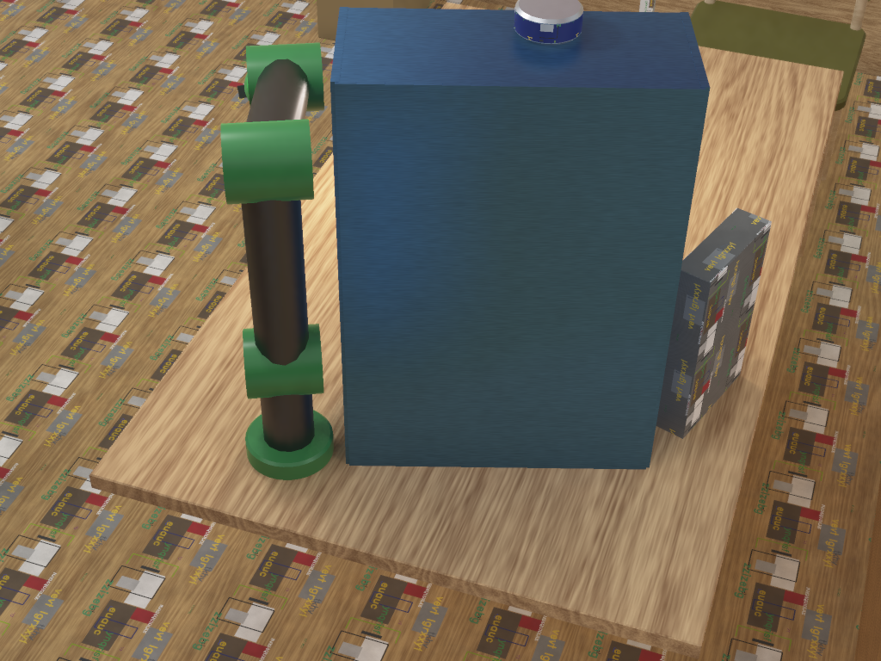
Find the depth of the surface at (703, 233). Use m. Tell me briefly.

Somewhere near 2.50 m.

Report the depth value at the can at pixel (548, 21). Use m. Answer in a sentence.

The camera is 1.68 m from the can at pixel (548, 21).

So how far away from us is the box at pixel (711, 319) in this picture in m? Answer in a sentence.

It's about 1.97 m away.

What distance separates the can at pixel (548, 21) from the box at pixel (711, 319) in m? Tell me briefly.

0.53 m

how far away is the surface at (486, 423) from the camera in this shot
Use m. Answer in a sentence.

It's roughly 1.98 m from the lens.

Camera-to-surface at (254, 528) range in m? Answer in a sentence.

It's about 1.96 m away.

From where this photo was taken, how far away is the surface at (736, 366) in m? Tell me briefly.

Maybe 2.17 m.

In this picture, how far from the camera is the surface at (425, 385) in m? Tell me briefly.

Maybe 1.93 m.

